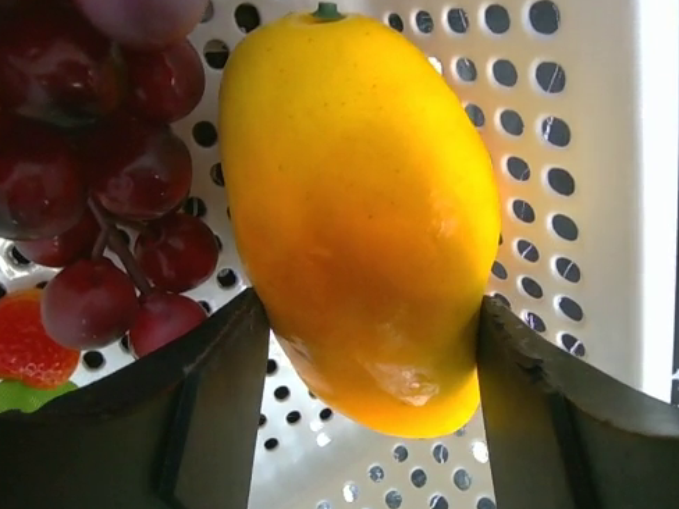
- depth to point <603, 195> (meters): 0.102
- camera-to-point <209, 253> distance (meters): 0.142
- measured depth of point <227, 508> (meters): 0.105
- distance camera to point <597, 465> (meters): 0.064
